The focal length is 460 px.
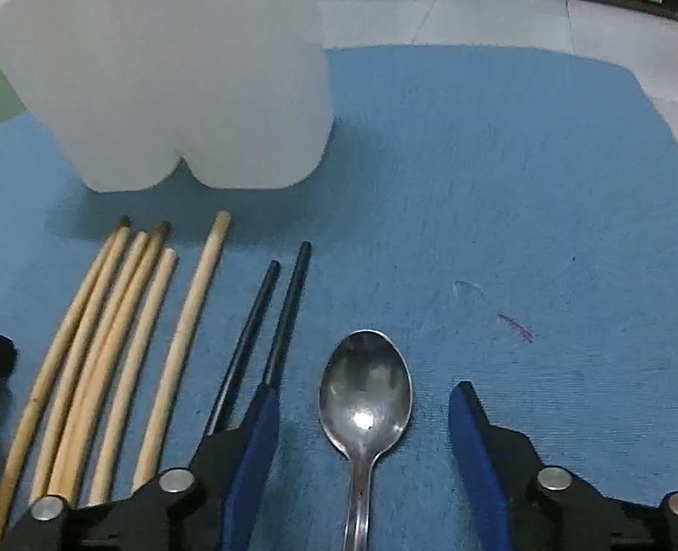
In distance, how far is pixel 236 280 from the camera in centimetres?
16.7

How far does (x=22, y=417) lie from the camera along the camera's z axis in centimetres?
14.4

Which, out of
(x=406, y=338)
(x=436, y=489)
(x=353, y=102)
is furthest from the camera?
(x=353, y=102)

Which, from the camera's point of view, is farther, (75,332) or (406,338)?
(75,332)

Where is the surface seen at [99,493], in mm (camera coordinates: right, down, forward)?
(-80, 72, 123)

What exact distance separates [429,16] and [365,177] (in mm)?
1427

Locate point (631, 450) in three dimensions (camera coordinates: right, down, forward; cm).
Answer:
(8.5, 5.2, 10.5)

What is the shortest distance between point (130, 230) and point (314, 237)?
9.1 cm

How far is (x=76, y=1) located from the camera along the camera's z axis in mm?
114

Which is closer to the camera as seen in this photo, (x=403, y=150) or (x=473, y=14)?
(x=403, y=150)

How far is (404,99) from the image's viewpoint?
215 mm

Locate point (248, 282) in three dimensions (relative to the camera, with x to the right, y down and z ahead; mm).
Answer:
(-33, 3, 165)

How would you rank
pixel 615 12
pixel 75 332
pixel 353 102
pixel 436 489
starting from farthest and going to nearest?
pixel 615 12 > pixel 353 102 > pixel 75 332 > pixel 436 489

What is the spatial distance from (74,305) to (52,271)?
38 mm

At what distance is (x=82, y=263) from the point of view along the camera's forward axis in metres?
0.191

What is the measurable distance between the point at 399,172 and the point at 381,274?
2.03 inches

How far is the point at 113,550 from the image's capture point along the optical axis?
63 millimetres

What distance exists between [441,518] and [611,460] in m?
0.052

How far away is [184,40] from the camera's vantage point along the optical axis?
12.4cm

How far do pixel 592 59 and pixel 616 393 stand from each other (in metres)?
0.209

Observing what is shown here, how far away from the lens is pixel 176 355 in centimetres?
14.9

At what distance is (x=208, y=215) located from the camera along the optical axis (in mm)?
190

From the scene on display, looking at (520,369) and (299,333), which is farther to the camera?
(299,333)
